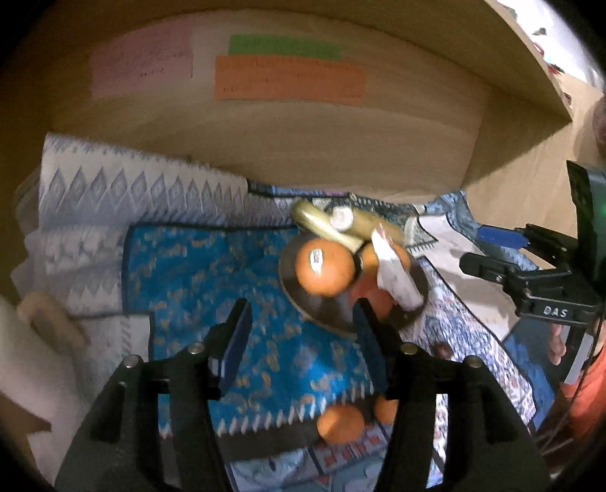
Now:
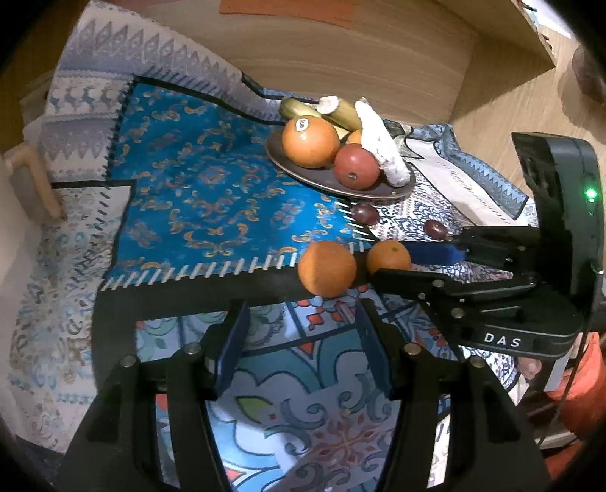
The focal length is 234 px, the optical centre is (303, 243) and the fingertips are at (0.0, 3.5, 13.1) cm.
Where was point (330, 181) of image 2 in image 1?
[345, 313]
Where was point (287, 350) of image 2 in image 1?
[309, 482]
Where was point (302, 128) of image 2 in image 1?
[316, 263]
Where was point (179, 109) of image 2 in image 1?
[185, 244]
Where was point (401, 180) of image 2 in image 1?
[413, 306]
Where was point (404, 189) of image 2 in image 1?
[415, 311]
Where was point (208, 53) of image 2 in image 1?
[207, 176]
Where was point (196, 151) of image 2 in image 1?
[209, 275]
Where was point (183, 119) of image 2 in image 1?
[191, 253]
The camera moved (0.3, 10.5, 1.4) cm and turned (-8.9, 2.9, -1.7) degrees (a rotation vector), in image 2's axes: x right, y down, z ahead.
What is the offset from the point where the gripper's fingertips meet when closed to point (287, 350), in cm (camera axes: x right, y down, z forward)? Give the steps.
In image 1: (309, 482)
Lens distortion: too large to triangulate
Depth by eye ≈ 11.8 cm
Right of the camera ≈ -0.8 cm
Down from the camera ≈ 5.8 cm
Offset = (right, down, depth) - fingertips = (-0.8, 5.8, 11.8) - (0.0, 3.5, 13.1) = (-0.8, 2.3, -1.3) cm
Would the fingertips close on that exact spot? no
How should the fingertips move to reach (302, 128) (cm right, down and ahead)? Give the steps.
In image 1: (316, 263)
Lens distortion: too large to triangulate
Depth by eye ≈ 22.2 cm
Right of the camera ≈ -0.1 cm
Down from the camera ≈ -12.1 cm
Offset = (right, down, depth) - fingertips = (-0.1, -12.1, 22.2) - (0.0, 3.5, 13.1) = (-0.1, -15.6, 9.1) cm
Would the fingertips close on that exact spot? no
